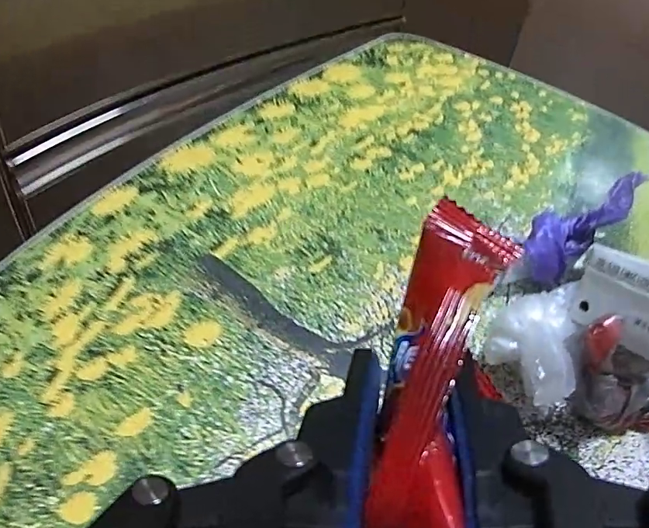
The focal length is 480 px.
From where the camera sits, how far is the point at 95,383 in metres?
0.176

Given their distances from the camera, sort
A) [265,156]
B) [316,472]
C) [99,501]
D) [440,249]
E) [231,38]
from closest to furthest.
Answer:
[316,472] < [440,249] < [99,501] < [265,156] < [231,38]

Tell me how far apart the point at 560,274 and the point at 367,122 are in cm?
18.2

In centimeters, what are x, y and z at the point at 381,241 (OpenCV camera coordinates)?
(2.9, -1.2, 24.7)

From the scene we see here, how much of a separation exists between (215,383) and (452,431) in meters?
0.116

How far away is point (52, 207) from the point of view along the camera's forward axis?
14.49 inches

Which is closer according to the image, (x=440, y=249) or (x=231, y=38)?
(x=440, y=249)

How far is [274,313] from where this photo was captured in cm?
21.0

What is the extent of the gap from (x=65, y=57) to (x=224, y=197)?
20.0cm

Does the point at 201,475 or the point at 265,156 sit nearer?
the point at 201,475

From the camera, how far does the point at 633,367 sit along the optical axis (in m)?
0.161

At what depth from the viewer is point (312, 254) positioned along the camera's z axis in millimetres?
237

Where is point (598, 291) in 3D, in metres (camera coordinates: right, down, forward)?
(0.119, 0.013, 0.183)

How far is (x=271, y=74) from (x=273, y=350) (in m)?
0.387

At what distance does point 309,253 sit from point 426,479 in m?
0.164

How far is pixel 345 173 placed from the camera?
287mm

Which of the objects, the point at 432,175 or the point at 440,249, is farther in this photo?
the point at 432,175

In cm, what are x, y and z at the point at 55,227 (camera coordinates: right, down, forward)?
(-15.1, -1.8, 23.4)

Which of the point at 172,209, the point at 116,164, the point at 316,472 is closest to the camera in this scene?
the point at 316,472

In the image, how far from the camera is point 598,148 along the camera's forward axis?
349 mm

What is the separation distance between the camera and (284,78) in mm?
511

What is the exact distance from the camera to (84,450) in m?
0.155

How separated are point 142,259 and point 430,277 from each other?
165mm
